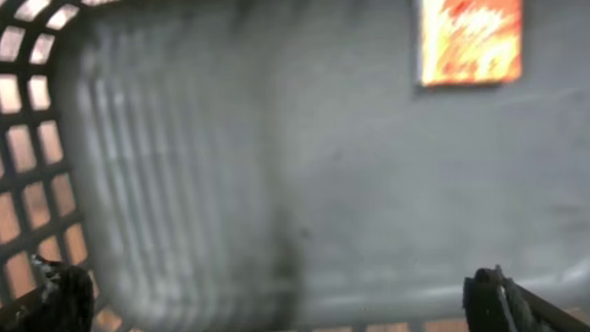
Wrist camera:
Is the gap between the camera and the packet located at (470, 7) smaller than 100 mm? Nope.
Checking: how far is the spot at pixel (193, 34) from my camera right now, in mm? Approximately 254 mm.
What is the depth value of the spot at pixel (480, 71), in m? Approximately 0.218 m.
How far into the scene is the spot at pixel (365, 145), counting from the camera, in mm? Approximately 260 mm.
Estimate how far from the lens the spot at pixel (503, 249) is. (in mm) Approximately 265 mm.
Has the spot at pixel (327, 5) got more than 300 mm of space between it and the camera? Nope.
